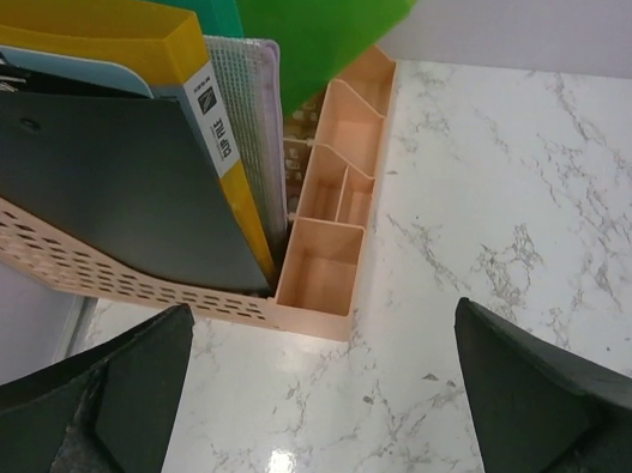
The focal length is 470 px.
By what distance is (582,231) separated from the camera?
19.30 inches

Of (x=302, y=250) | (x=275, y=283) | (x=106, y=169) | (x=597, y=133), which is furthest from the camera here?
(x=597, y=133)

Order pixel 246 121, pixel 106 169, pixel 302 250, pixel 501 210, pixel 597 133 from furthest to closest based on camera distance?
1. pixel 597 133
2. pixel 501 210
3. pixel 302 250
4. pixel 246 121
5. pixel 106 169

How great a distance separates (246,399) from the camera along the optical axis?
1.441 ft

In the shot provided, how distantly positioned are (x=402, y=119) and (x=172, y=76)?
1.333ft

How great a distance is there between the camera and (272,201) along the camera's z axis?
0.375 metres

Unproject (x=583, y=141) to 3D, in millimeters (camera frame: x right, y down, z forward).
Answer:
(310, -110, 537)

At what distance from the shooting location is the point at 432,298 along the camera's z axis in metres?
0.470

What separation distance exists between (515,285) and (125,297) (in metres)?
0.395

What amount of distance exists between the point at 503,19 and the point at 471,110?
0.102 metres

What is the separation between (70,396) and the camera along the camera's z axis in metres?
0.079

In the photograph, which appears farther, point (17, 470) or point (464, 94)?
point (464, 94)

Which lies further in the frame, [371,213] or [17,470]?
[371,213]

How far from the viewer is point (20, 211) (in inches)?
12.10

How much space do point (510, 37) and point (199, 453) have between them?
558 mm

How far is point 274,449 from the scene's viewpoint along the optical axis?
0.419m

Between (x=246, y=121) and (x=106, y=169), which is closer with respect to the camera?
(x=106, y=169)

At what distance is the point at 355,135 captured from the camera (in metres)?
0.529

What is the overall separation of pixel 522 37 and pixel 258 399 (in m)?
0.495

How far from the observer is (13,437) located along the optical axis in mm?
65

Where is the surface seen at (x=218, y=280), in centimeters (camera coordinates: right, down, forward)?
(-7.7, 3.6, 37.5)

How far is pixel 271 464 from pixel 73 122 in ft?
1.093

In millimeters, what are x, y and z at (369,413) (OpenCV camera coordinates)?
(50, 164, 427)
